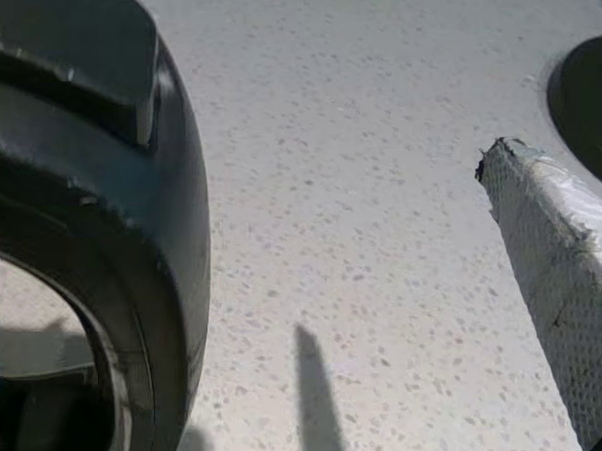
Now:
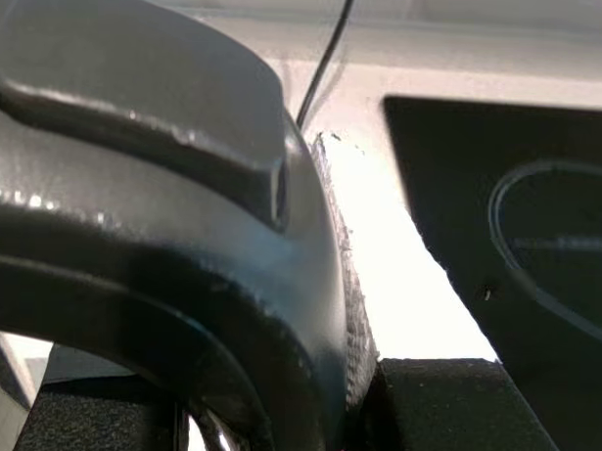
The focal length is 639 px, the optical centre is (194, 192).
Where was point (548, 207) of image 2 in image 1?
out of view
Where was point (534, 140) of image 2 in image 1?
out of view
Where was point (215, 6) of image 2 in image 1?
out of view
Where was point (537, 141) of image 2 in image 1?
out of view
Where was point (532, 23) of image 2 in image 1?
out of view
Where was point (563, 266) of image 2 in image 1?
out of view
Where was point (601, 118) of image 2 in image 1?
out of view
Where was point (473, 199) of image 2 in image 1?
out of view
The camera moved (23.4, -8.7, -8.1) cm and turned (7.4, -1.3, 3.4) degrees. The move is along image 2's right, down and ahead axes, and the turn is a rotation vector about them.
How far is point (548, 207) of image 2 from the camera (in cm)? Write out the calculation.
In image 1: out of view, so can't triangulate
Depth by eye ≈ 54.2 cm
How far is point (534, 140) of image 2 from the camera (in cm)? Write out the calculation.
In image 1: out of view, so can't triangulate
Depth by eye ≈ 60.2 cm
